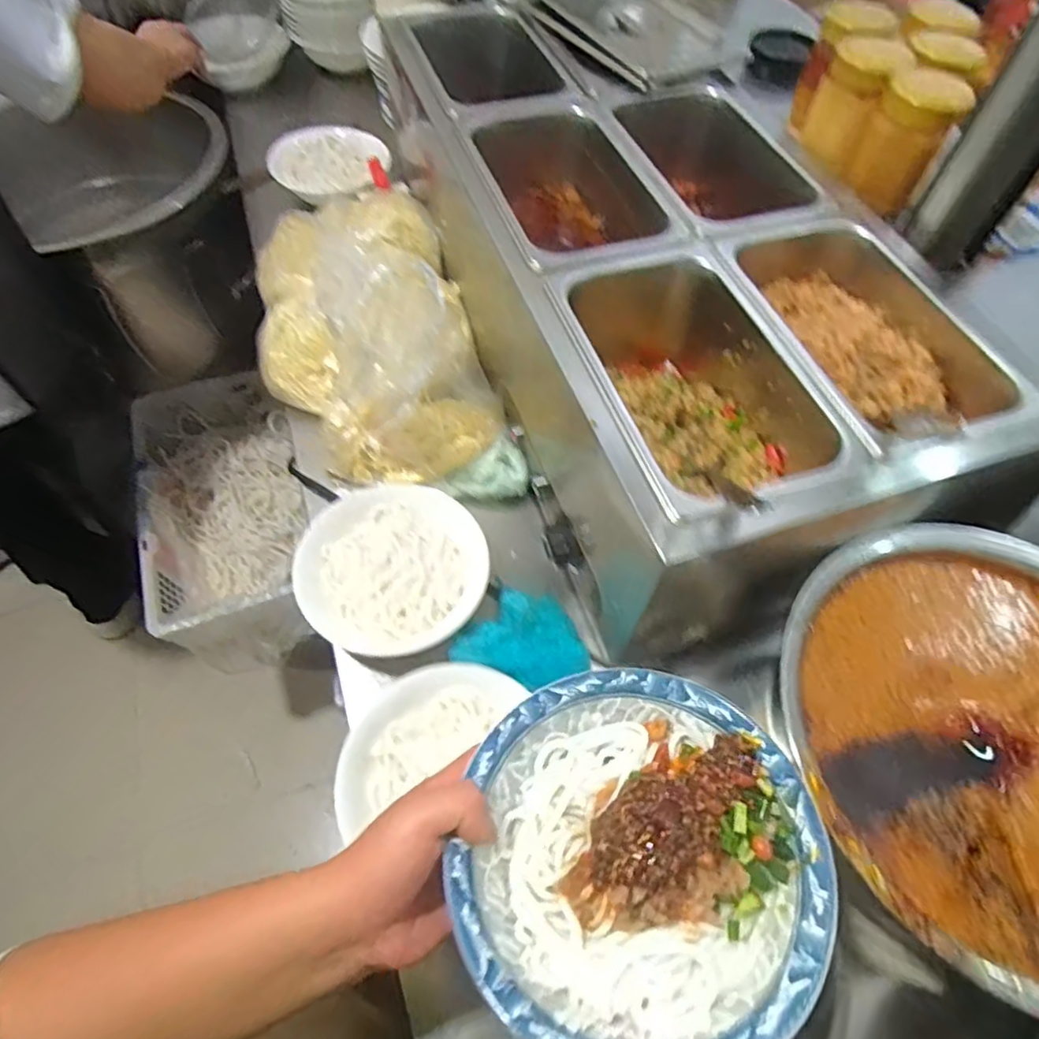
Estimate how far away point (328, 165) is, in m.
0.908
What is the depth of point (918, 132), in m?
0.574
